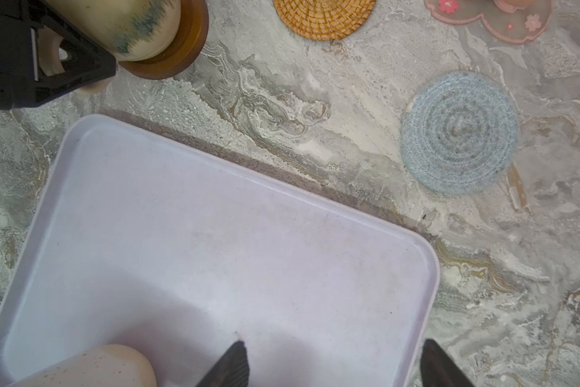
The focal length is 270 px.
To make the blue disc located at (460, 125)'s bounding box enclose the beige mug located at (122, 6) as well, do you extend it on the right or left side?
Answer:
left
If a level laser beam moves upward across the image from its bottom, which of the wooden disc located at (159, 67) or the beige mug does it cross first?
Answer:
the wooden disc
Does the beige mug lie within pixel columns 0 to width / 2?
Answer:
yes
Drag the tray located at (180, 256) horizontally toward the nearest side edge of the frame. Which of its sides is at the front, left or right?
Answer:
left
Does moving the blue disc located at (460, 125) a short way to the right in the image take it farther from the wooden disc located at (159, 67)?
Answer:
yes
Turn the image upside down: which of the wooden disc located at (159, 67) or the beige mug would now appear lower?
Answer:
the beige mug
